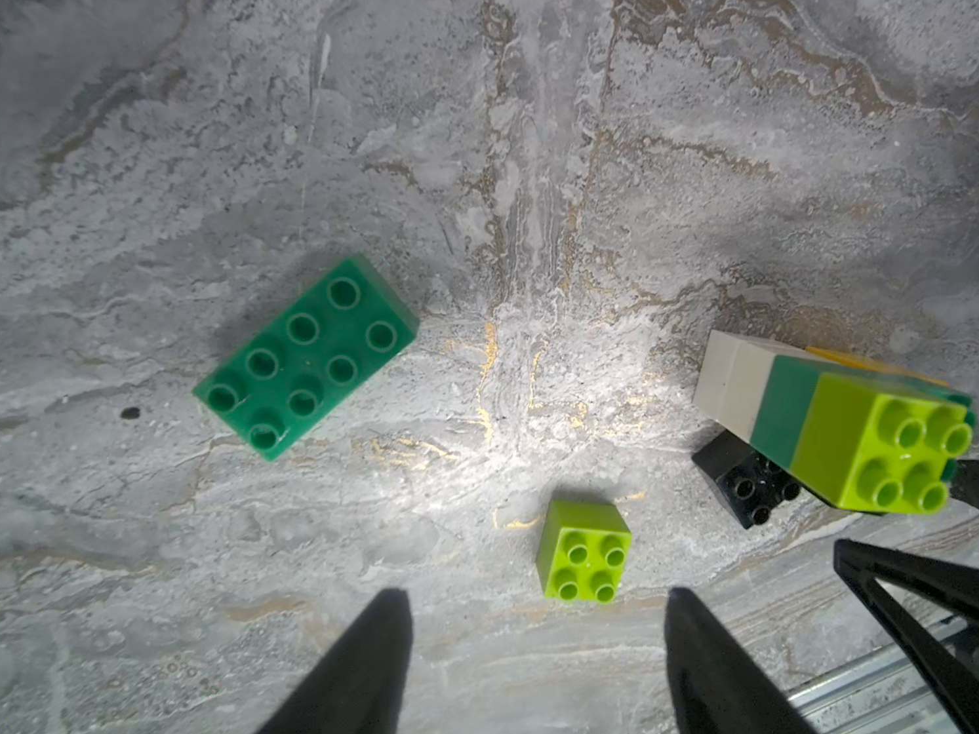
Going by the photo, to move the spare dark-green brick at (305, 357) to where the loose lime brick at (583, 554) is, would you go right or left? Answer in JSON.
Answer: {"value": "right"}
gripper goes 0.096 m forward, fingertips past the loose lime brick at (583, 554)? Answer in JSON.
Answer: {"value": true}
Looking at the frame, which way is the loose lime brick at (583, 554) from the spare dark-green brick at (305, 357), up or down? Answer in JSON.
Answer: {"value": "down"}
